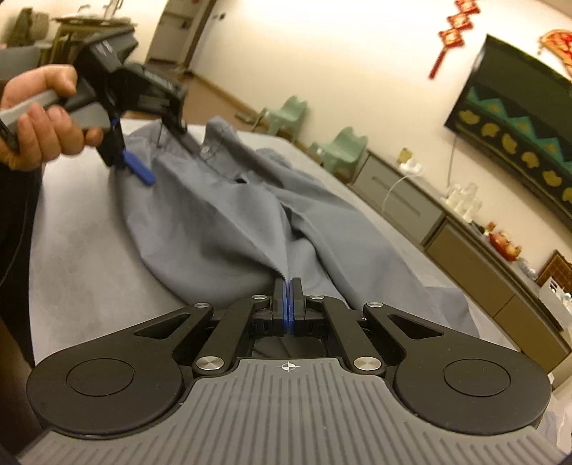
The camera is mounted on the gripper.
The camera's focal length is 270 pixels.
Q1. How far back from the lens is the spot at <429, 255>?
A1. 139 cm.

Q2. What's the range from the camera to the spot at <496, 284>?
A2. 109 cm.

Q3. How far is the spot at <436, 242> from me, looking through this camera?
A3. 136 cm.

Q4. Relative to the camera, is the spot at <333, 140> nearer than the spot at <242, 7>? (Y/N)
A4. Y.

Q5. What's the distance to the spot at <231, 432> from the camera position?
A5. 4 cm.

Q6. In this picture, how far from the camera is the spot at <89, 138>?
A6. 19 cm.

Q7. What's the spatial distance between the spot at <89, 138> and the spot at <242, 7>?
A7. 451 cm.

Q8. Checking: how far is the spot at <496, 284> from the spot at <333, 140>?
A8. 163 cm.

